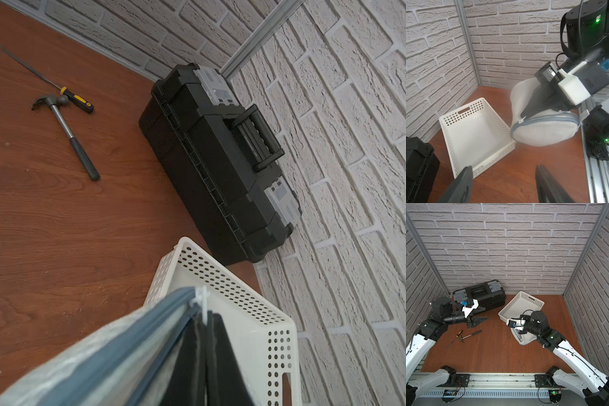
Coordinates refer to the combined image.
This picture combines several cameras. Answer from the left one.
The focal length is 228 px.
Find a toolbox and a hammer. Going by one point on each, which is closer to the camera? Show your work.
Toolbox: at (210, 158), depth ≈ 46.9 cm
Hammer: at (71, 137), depth ≈ 40.4 cm
Compare the depths: 40.4 < 46.9
Closer to the camera: hammer
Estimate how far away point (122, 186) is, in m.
0.444
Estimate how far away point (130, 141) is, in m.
0.506
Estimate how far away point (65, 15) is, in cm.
55.3
